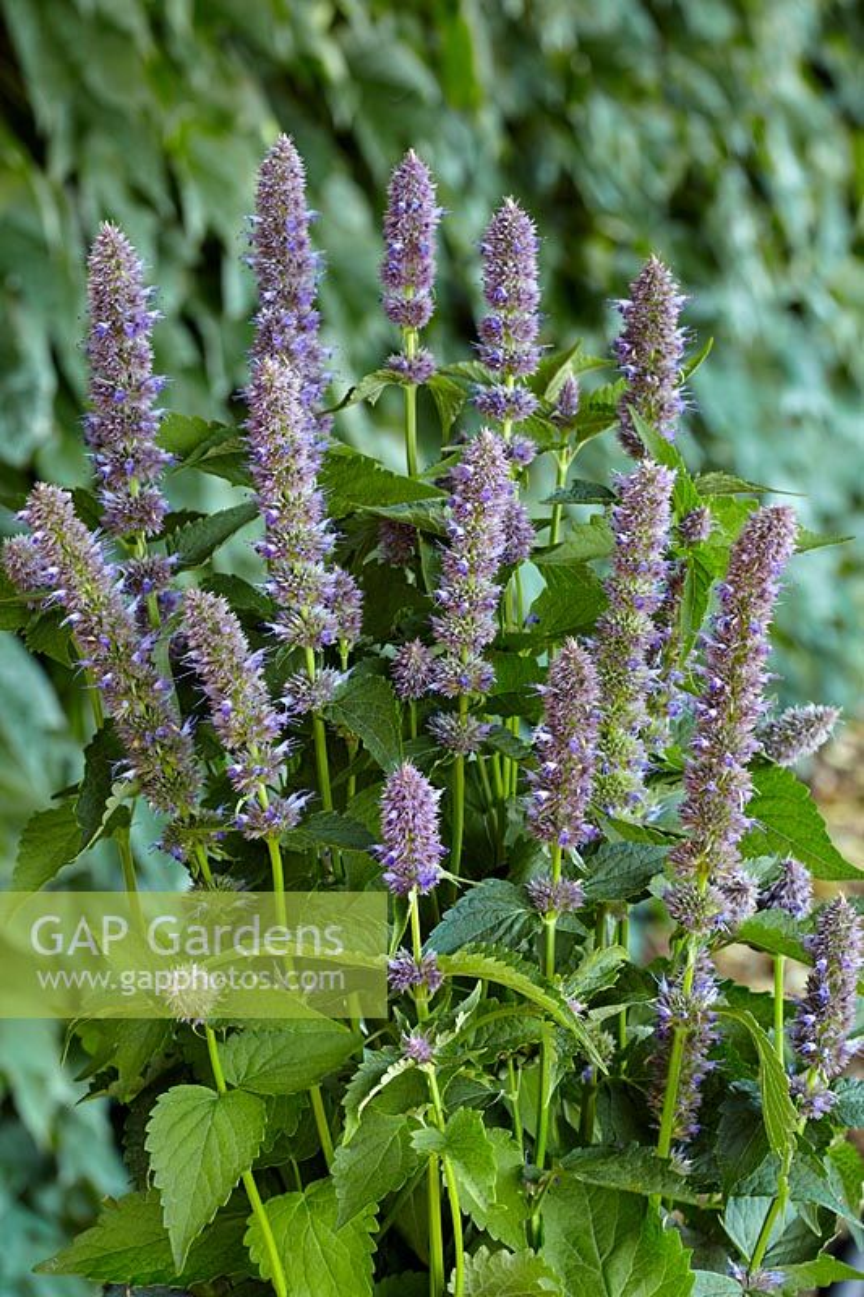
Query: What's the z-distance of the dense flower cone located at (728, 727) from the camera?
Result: It's about 650 millimetres away.
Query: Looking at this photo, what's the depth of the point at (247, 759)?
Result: The point at (247, 759) sits about 671 millimetres away.
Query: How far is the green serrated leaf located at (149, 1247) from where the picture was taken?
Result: It's roughly 726 millimetres from the lens.
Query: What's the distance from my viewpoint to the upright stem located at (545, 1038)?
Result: It's about 680 millimetres away.
